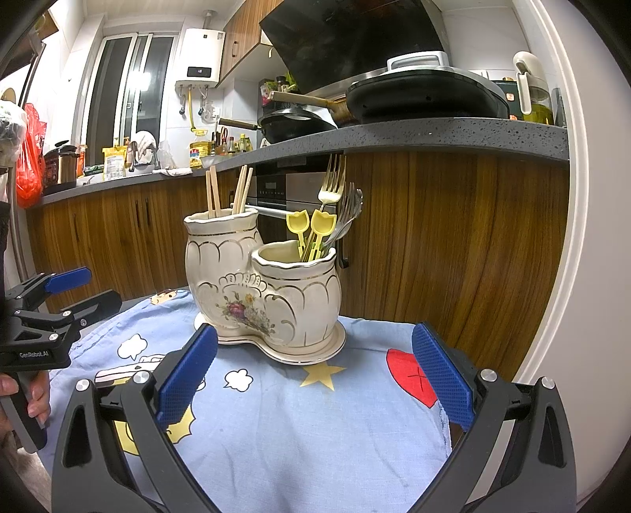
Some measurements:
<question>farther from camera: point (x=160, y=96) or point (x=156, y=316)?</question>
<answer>point (x=160, y=96)</answer>
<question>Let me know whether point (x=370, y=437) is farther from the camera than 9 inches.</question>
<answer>no</answer>
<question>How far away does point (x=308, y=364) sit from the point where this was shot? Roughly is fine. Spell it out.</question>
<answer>nine inches</answer>
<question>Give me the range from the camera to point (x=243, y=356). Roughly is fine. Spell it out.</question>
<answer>ten inches</answer>
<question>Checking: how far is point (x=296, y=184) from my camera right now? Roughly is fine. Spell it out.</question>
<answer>twenty-four inches</answer>
